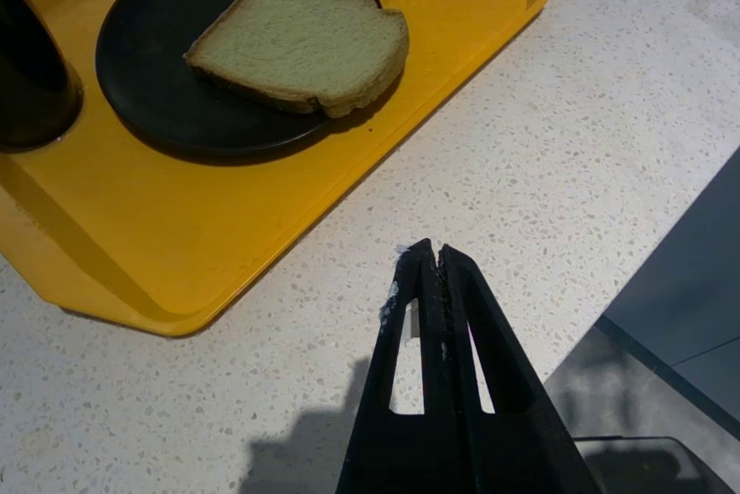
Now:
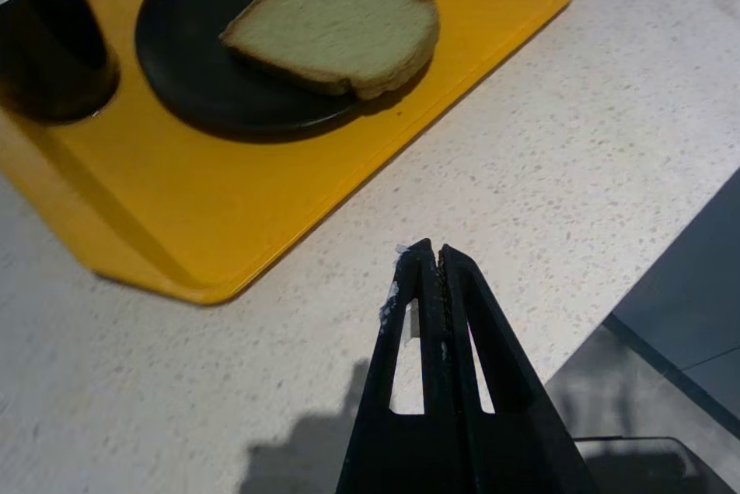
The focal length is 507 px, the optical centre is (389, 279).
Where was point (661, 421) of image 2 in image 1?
[653, 418]
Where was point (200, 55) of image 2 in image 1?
[165, 76]
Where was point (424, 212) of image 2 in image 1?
[398, 231]
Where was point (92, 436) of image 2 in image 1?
[60, 477]
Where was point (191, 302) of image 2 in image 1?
[161, 334]
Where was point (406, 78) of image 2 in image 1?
[376, 94]
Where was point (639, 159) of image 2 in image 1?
[615, 170]
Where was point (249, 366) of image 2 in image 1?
[221, 398]
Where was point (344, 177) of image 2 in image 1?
[315, 199]
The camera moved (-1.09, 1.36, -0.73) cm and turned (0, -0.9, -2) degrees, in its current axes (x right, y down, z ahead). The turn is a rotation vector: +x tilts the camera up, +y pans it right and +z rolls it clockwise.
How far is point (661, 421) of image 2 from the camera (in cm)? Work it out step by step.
Match in image 1: (653, 418)
Lens distortion: small
With the camera's turn undone = (653, 418) rotated by (0, 0.9, 2) degrees = (658, 428)
Shift in y = 428 - 421 = 7 px, too small to triangulate
Depth by eye ≈ 104.9 cm
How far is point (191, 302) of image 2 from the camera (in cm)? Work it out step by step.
Match in image 1: (161, 334)
Lens distortion: small
With the camera's turn undone = (161, 334) rotated by (0, 0.9, 2) degrees = (169, 326)
Shift in y = 326 - 302 = 24 px
Pixels from centre = 326 - 279 = 47 px
Depth = (focal length * move down - pixels from centre * move ahead) / shift = (507 * 1.36 - 47 * (-0.73)) / 24 = (689.52 - (-34.31)) / 24 = 723.83 / 24 = 30.2 cm
